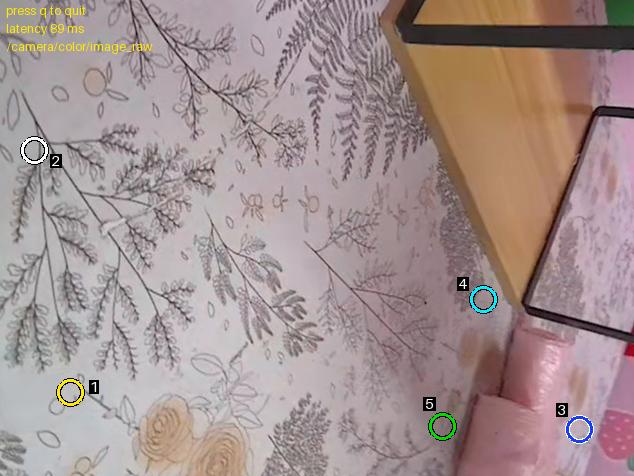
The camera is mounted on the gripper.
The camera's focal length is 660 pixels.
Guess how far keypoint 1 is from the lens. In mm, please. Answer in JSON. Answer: {"answer_mm": 248}
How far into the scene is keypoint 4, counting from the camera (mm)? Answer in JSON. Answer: {"answer_mm": 501}
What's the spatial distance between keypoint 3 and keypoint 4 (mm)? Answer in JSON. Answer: {"answer_mm": 324}
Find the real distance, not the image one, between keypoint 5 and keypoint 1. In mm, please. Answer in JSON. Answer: {"answer_mm": 305}
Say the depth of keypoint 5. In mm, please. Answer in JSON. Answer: {"answer_mm": 483}
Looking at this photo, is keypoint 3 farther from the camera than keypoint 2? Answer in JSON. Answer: {"answer": true}
